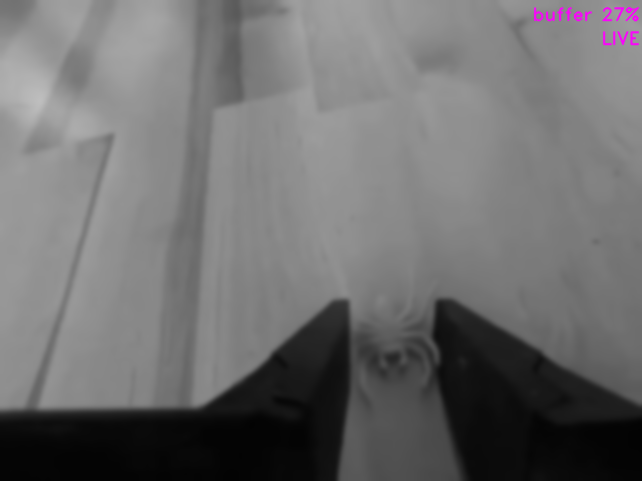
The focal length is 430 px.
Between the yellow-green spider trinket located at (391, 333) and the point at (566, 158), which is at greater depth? point at (566, 158)
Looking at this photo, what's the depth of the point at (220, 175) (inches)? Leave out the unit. 6.3
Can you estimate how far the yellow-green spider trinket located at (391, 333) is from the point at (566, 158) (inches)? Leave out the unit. 3.2
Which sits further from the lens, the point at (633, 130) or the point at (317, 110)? point at (317, 110)
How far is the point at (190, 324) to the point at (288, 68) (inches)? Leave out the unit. 4.8
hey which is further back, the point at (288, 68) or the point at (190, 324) point at (288, 68)
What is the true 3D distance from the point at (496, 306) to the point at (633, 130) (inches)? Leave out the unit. 3.1
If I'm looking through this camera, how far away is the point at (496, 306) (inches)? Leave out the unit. 4.2
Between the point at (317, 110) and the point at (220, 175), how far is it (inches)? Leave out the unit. 1.8
